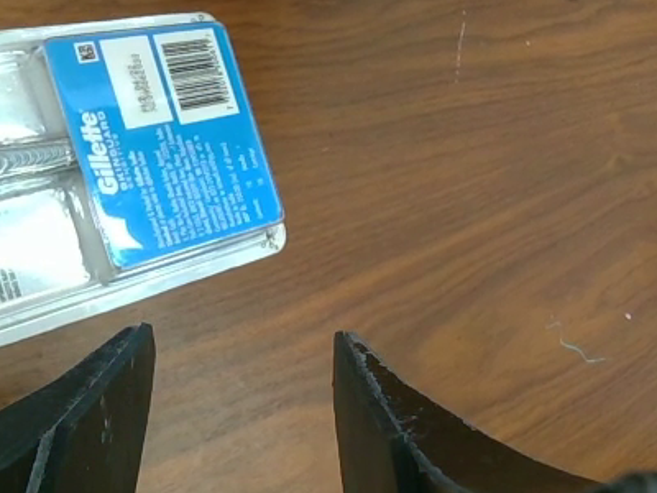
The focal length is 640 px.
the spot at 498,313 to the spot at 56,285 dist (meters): 0.221
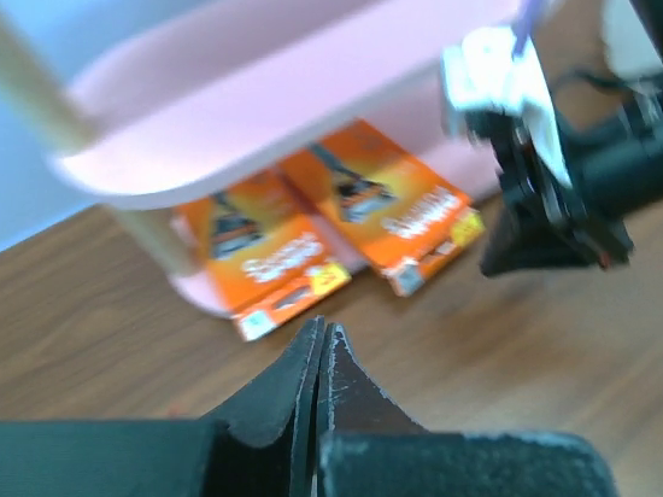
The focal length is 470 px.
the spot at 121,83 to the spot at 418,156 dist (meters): 0.272
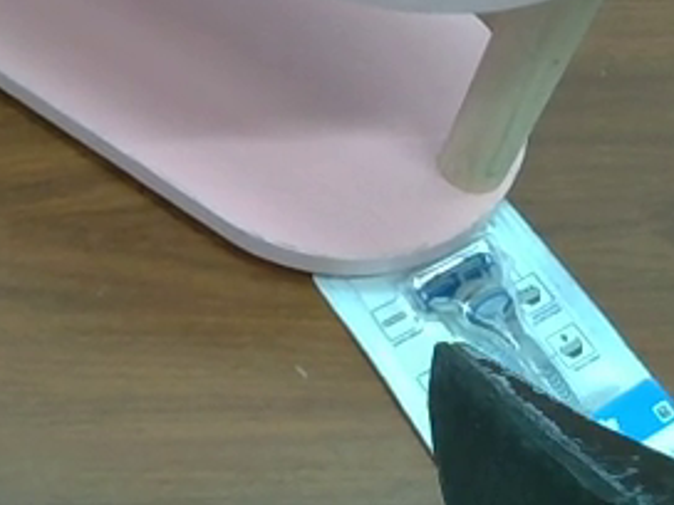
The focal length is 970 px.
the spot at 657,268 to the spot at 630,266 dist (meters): 0.013
